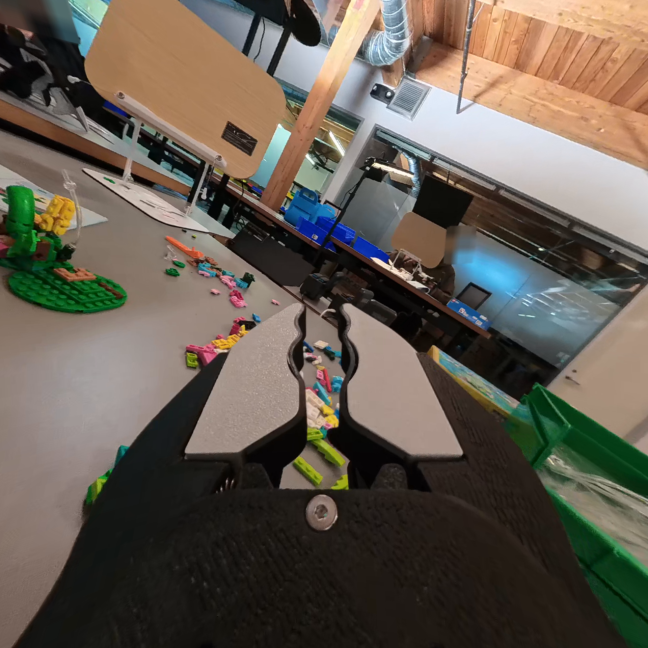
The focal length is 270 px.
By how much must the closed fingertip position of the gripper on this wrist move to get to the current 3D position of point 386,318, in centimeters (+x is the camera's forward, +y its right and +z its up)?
(43.6, 13.4, 0.3)

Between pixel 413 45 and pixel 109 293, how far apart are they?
15.527 ft

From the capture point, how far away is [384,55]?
2767 millimetres

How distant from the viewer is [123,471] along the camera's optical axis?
6.0 centimetres

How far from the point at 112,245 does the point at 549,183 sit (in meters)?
4.274

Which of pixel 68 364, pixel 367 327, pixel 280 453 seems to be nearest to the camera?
pixel 280 453

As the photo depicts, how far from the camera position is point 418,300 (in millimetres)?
1762

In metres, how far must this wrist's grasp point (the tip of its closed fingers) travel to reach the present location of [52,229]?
0.272

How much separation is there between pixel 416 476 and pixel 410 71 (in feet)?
15.928

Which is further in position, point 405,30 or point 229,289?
point 405,30

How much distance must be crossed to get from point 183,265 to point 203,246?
0.165 m

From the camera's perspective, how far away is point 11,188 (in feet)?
0.724

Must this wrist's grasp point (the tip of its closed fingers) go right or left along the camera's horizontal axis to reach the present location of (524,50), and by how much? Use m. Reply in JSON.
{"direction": "right", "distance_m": 2.080}

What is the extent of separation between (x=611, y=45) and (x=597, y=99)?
0.610 metres

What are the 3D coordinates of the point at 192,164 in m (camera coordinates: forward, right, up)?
(2.233, -1.080, 1.313)

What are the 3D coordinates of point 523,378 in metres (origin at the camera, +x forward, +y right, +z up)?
(3.507, 2.571, -0.699)

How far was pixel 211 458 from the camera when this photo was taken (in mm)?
63

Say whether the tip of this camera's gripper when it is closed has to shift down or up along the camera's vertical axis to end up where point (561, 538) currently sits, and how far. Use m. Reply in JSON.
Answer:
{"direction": "down", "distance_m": 0.047}

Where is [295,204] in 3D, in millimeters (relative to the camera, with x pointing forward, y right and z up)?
(2302, -244, 1010)

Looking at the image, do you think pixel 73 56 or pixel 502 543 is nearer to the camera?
pixel 502 543

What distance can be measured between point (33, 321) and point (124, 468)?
210 millimetres

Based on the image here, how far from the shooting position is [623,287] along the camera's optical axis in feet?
9.986

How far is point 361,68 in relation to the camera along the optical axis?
146.26 inches

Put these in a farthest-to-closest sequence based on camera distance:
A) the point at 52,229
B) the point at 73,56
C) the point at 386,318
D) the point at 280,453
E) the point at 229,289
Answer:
the point at 73,56
the point at 386,318
the point at 229,289
the point at 52,229
the point at 280,453

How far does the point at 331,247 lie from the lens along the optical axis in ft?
6.883

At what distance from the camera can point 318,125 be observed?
9.376ft
